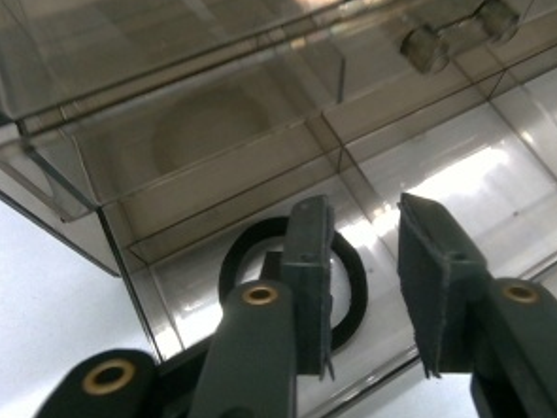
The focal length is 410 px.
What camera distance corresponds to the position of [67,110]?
3.22 inches

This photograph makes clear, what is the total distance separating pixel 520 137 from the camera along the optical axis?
15.6cm

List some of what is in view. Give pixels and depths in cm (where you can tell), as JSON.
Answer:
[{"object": "black ring", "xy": [355, 278]}, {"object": "bar", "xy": [459, 36], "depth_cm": 11.0}]

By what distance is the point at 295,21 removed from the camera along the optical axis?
8.8cm

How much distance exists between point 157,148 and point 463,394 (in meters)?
0.111

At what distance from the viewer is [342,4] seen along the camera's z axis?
0.089 metres

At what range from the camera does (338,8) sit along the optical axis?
9.0cm

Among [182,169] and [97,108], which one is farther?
[182,169]

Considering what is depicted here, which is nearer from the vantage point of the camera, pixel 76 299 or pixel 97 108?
pixel 97 108

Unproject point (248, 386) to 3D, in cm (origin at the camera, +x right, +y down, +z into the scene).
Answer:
(-0.3, 2.1, 5.0)

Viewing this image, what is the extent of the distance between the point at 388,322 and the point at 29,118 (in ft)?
0.357

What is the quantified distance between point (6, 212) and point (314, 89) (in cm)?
12.0

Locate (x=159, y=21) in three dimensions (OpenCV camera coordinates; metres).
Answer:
(-0.021, -0.033, 0.075)

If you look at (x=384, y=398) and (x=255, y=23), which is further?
(x=384, y=398)

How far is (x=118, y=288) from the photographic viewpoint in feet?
0.460

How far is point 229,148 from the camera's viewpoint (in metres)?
0.113

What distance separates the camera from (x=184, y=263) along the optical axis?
5.57 inches
